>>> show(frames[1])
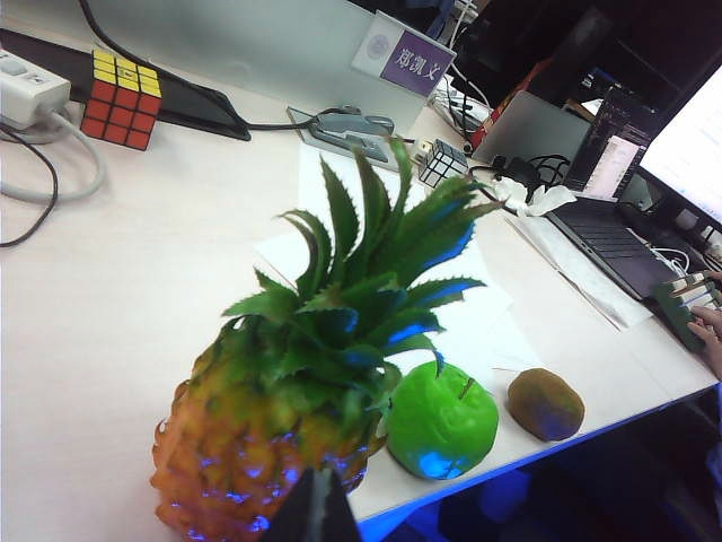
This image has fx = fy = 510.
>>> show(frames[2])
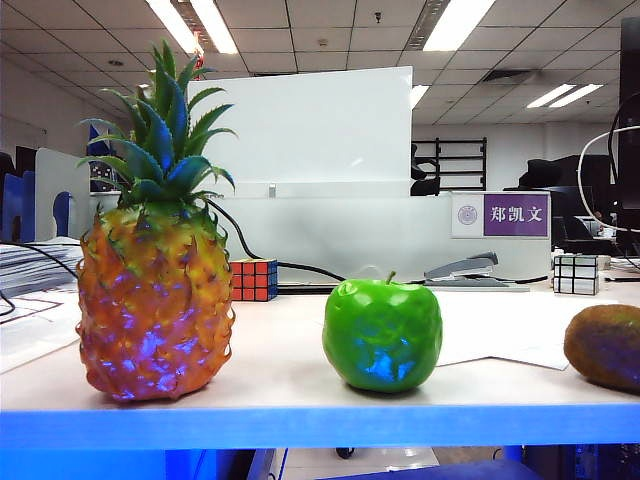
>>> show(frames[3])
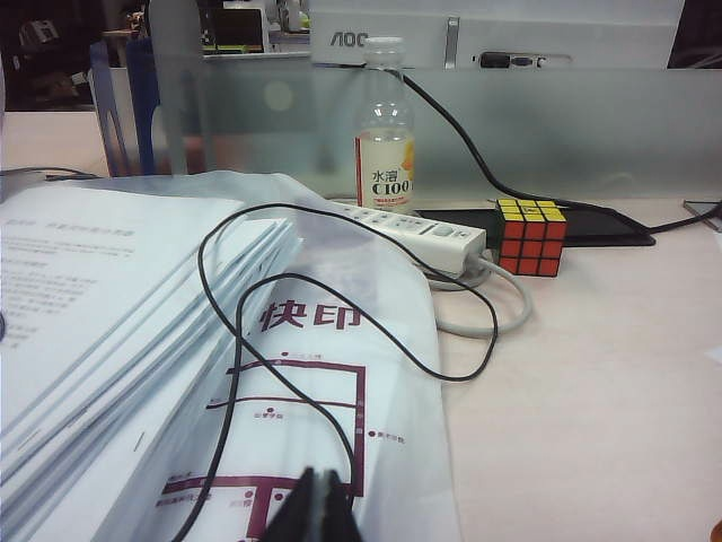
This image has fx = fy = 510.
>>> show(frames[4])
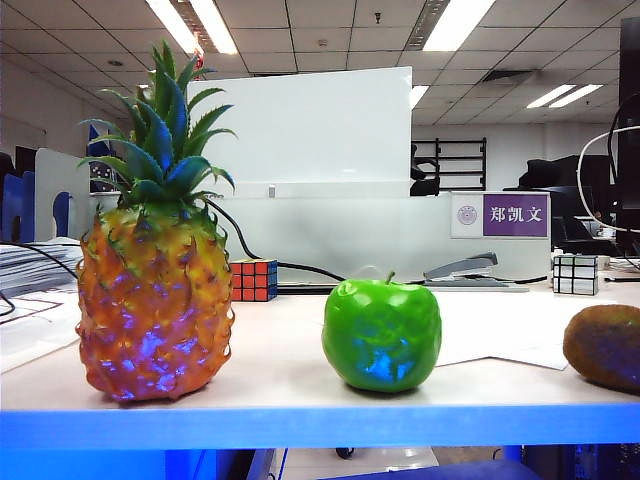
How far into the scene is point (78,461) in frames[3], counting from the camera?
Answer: Maybe 21.4cm.
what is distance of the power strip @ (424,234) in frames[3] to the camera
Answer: Somewhere near 47.9cm.
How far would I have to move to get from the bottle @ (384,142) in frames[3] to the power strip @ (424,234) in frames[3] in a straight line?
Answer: Around 12.1cm.
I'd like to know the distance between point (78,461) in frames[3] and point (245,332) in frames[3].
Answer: Roughly 12.6cm.
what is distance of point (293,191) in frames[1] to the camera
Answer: It's about 58.8cm away.
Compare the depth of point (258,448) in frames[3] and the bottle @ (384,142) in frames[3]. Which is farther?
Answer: The bottle @ (384,142) in frames[3], I'd say.
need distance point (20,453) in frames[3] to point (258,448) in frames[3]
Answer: The distance is about 10.5cm.
